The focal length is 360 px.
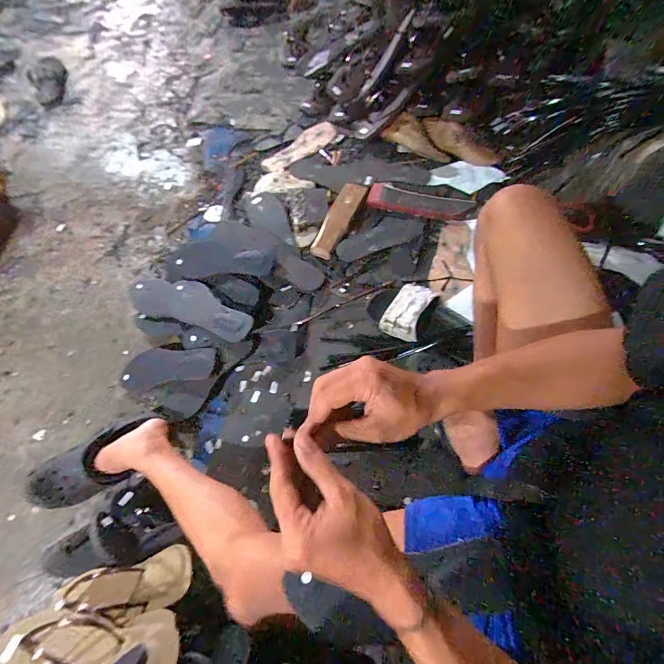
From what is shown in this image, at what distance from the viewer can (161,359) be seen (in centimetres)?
78.2

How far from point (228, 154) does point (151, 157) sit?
25.4cm

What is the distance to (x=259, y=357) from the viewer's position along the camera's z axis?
749 mm

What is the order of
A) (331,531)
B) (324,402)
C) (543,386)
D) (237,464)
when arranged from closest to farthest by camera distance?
(331,531), (324,402), (543,386), (237,464)

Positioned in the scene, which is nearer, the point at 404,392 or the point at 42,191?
the point at 404,392

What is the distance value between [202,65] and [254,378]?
1110mm

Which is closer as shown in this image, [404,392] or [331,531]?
[331,531]

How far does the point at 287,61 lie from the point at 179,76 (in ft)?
1.33

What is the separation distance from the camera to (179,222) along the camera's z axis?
945 mm

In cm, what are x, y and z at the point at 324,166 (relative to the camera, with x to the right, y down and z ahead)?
(-1.9, -44.1, 95.3)

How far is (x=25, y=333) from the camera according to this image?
0.86 m

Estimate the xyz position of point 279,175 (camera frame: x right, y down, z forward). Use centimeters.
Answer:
(-13.9, -41.7, 95.0)

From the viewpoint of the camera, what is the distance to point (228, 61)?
1.17 meters

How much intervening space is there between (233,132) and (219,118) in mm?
97

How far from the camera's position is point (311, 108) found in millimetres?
1021

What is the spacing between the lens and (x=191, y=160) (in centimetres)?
102.3

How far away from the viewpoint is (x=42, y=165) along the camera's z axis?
110.7 cm

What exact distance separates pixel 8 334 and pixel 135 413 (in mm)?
418

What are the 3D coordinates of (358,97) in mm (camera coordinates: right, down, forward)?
(70, -613, 934)

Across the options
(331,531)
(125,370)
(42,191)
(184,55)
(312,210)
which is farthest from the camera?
(184,55)

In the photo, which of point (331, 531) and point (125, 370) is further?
point (125, 370)

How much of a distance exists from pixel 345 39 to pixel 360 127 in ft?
1.11

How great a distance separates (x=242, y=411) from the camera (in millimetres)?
712
